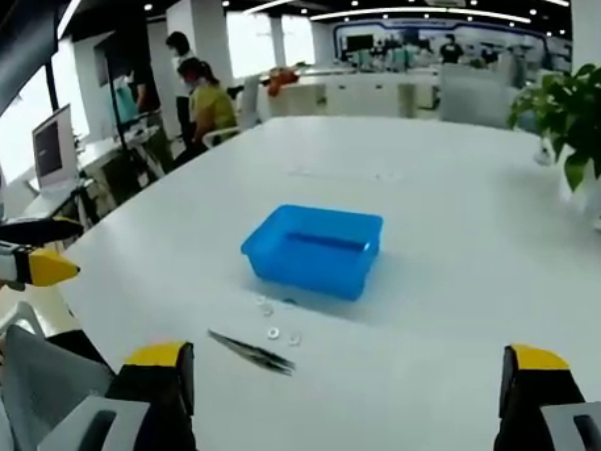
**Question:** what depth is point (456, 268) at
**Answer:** Its depth is about 33.4 centimeters.

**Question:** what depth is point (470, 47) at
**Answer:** Its depth is about 378.4 centimeters.

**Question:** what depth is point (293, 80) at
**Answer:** Its depth is about 301.0 centimeters.

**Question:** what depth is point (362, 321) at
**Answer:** Its depth is about 30.2 centimeters.

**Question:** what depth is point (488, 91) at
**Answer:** Its depth is about 122.6 centimeters.

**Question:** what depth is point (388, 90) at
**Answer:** Its depth is about 232.9 centimeters.

